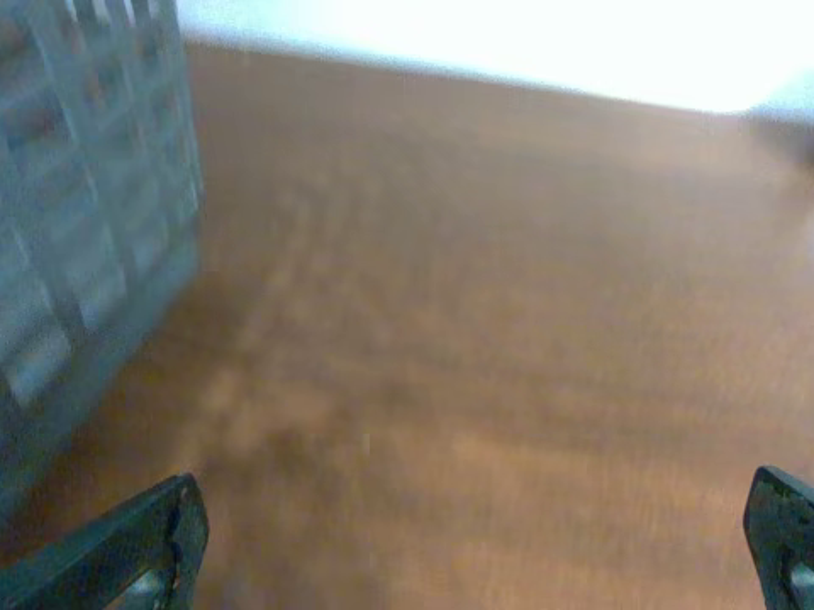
fingertips to the grey basket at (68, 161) along approach axis - 0.115 meters.
alignment offset from the tool axis to the grey basket - Left: 0.138 meters, up: 0.035 meters.
